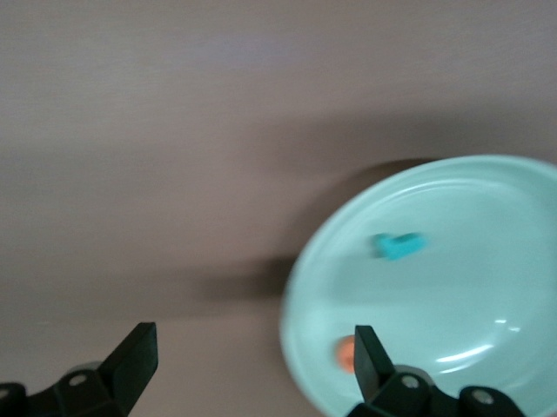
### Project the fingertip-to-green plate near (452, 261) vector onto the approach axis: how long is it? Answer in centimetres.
~4.5 cm

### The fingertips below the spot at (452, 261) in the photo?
yes

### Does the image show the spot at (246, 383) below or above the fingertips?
below

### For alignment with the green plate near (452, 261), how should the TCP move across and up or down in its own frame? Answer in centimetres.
11.7 cm right and 2.3 cm up

